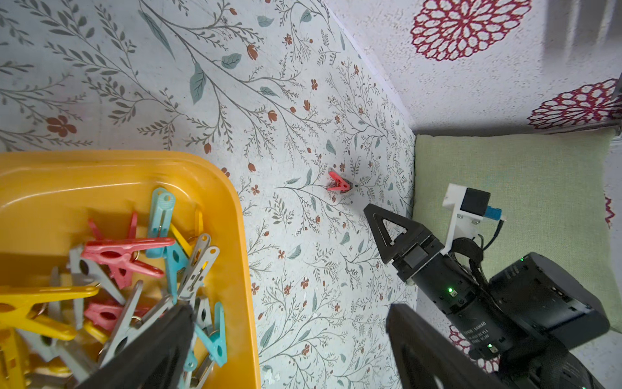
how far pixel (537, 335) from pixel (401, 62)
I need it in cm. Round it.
50 centimetres.
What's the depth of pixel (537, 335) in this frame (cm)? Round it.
21 centimetres.
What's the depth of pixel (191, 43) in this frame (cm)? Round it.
22 centimetres.
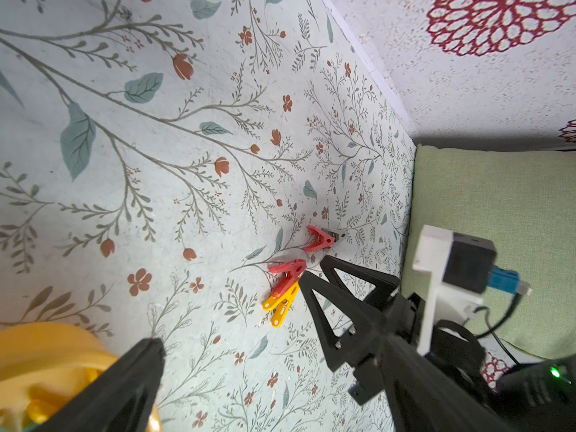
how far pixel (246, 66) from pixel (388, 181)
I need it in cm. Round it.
37 centimetres.
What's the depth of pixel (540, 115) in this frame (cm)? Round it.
49 centimetres.
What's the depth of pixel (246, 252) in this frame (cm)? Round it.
24 centimetres.
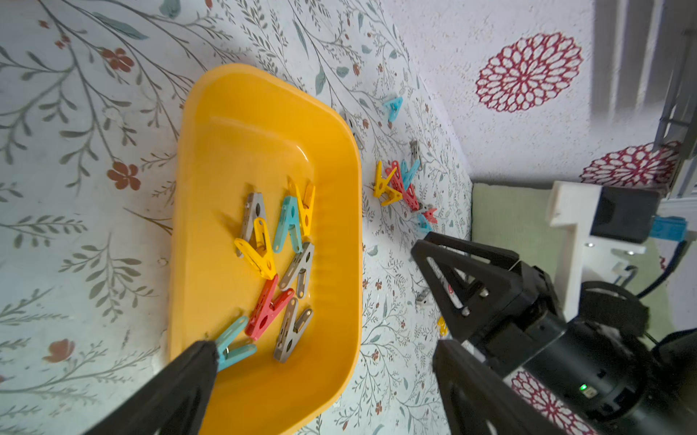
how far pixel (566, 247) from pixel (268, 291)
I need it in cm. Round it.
24 centimetres.
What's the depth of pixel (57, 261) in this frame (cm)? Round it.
15 centimetres.
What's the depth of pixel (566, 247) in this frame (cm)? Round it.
17 centimetres.
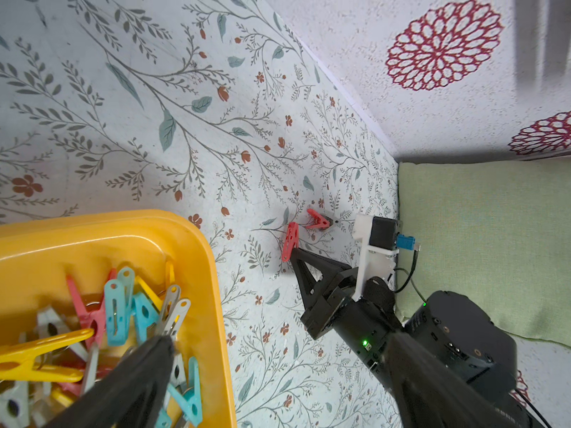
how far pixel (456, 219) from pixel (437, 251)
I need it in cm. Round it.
9 centimetres.
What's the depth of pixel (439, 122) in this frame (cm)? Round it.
59 centimetres.
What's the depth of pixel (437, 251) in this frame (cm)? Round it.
60 centimetres.
